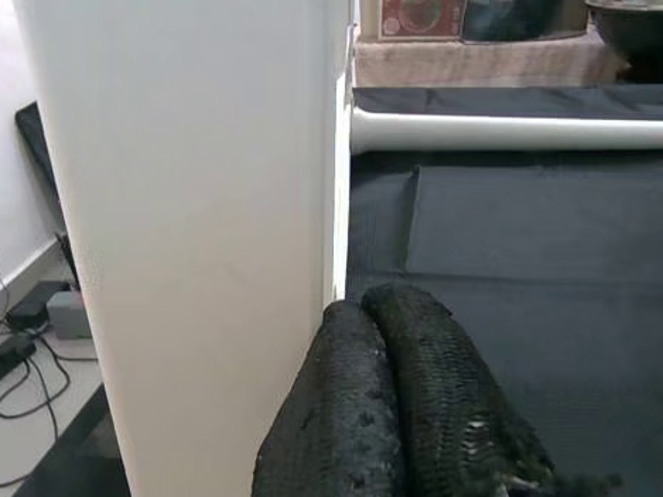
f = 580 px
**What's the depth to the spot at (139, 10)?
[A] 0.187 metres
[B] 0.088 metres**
[B]

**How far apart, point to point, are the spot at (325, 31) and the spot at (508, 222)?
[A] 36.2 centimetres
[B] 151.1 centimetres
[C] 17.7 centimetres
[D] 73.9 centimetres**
[A]

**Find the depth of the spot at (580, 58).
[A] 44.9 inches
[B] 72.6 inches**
[A]

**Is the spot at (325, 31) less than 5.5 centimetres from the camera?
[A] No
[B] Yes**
[A]

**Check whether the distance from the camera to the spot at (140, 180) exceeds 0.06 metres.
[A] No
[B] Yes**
[B]

